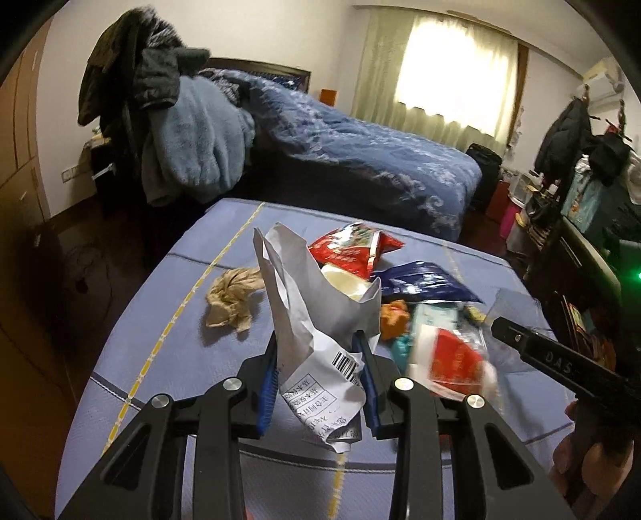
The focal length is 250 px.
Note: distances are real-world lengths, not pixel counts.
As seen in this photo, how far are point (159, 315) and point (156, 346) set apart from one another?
0.034 m

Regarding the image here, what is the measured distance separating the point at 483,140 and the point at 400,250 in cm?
297.7

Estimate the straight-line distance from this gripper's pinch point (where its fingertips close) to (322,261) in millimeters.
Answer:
148

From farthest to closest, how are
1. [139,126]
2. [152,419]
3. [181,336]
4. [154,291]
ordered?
[139,126] > [154,291] > [181,336] > [152,419]

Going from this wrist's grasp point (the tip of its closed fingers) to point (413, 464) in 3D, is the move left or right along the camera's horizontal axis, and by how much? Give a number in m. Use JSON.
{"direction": "right", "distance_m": 0.023}

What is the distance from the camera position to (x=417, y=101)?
2.323 meters

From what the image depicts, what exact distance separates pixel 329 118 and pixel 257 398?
944 mm

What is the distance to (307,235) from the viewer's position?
0.331m

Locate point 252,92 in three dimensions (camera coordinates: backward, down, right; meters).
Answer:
(-0.612, -0.591, -0.203)

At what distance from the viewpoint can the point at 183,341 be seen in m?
0.176

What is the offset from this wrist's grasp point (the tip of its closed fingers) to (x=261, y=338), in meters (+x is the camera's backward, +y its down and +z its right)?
(-0.065, 0.018, -0.044)

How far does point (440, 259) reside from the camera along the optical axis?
346 mm

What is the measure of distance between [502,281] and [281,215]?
389 mm

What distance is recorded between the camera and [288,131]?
62.9 cm

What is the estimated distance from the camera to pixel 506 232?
6.130 feet

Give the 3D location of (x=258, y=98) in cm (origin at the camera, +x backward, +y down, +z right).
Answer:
(-61.6, -56.2, -18.2)

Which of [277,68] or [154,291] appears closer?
[154,291]

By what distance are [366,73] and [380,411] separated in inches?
145.81

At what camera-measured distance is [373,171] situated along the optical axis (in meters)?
0.546

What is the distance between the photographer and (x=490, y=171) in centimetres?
199.2

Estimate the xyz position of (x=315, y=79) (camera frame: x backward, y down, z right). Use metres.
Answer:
(-2.372, -2.480, -0.010)

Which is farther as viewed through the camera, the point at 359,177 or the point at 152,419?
the point at 359,177

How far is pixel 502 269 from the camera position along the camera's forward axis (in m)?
0.370

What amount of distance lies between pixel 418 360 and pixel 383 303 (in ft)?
0.271

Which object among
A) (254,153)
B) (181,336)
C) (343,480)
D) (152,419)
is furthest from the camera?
(254,153)

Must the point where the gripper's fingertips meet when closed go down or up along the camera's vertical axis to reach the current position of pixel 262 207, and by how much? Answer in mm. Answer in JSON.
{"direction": "up", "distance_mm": 142}

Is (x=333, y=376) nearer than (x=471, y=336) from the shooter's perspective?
Yes
